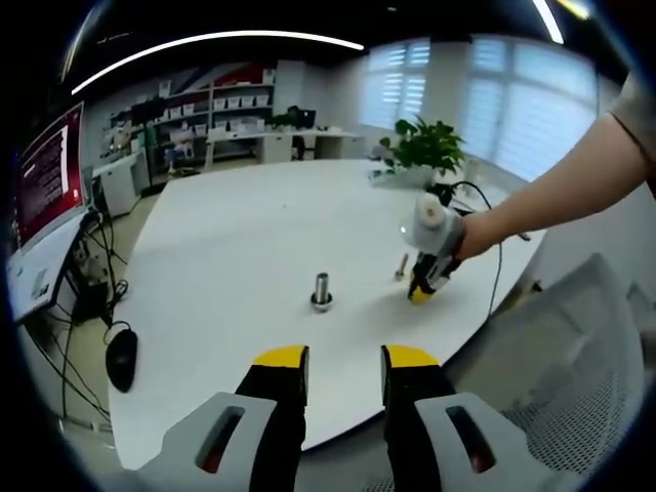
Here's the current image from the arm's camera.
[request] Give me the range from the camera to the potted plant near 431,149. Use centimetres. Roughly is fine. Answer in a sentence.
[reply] Its depth is about 83 cm.
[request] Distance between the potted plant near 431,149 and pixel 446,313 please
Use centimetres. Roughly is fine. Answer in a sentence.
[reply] I get 76 cm.
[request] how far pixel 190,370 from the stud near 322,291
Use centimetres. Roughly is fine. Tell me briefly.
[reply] About 24 cm.
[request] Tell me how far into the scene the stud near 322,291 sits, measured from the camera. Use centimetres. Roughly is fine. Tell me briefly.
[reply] About 33 cm.
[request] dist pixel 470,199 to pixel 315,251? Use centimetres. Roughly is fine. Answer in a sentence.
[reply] It's about 95 cm.
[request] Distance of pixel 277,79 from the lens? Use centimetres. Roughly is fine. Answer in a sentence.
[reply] The camera is 367 cm from pixel 277,79.
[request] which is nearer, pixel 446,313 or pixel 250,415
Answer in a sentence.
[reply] Pixel 250,415 sits closer.
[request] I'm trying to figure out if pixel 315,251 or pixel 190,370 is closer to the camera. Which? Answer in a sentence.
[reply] It looks like pixel 190,370 is nearer.
